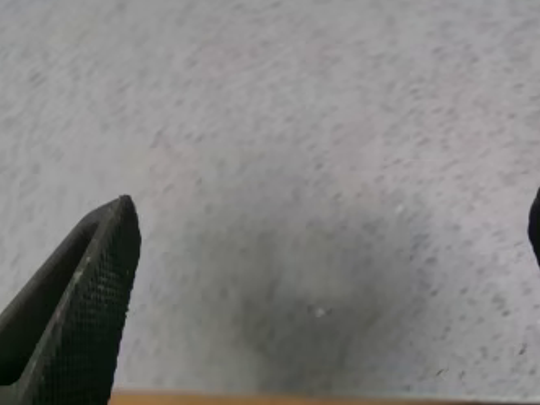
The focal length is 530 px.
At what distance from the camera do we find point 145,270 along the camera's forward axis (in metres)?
0.330

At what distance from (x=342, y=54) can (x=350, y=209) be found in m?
0.115

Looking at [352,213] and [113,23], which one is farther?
[113,23]

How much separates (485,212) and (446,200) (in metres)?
0.023

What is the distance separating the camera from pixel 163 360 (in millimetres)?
306

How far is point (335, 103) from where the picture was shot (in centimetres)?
35.1

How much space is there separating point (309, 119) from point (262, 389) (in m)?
0.173

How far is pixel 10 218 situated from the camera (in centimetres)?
36.4

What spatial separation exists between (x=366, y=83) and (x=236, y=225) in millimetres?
129

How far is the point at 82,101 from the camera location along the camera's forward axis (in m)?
0.391

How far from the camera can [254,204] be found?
33.4 centimetres

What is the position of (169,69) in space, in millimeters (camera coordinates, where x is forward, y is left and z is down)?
(388, 71, -96)

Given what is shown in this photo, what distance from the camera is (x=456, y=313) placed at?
0.284 meters

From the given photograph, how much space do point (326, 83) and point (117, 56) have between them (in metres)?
0.159

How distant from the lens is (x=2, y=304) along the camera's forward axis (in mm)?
341

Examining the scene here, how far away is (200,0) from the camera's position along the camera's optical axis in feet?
1.340

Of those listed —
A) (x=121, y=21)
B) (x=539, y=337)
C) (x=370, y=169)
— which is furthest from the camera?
(x=121, y=21)

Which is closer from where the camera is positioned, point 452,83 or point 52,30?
point 452,83

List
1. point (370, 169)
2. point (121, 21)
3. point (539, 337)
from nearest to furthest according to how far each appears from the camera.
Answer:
point (539, 337)
point (370, 169)
point (121, 21)

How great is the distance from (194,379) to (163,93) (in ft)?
0.653

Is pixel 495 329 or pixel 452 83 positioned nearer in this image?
pixel 495 329

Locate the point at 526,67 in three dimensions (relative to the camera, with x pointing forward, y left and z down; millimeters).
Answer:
(336, -166, -87)

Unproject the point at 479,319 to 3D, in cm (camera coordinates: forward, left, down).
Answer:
(28.1, -11.6, 6.5)
